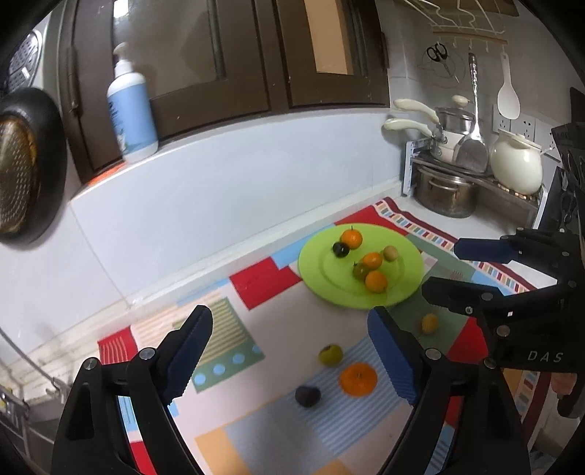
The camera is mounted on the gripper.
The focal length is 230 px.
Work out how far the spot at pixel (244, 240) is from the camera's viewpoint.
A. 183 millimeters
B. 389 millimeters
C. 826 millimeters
B. 389 millimeters
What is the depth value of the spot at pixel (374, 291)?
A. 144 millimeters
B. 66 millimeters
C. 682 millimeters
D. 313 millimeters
D. 313 millimeters
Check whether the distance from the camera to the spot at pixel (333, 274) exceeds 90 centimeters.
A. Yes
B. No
B. No
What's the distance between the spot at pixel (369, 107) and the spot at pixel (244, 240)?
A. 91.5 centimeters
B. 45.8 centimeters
B. 45.8 centimeters
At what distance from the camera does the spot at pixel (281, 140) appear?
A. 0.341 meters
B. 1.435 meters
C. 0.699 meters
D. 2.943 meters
A. 0.341 meters
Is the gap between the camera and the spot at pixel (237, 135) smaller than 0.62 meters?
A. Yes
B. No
A. Yes
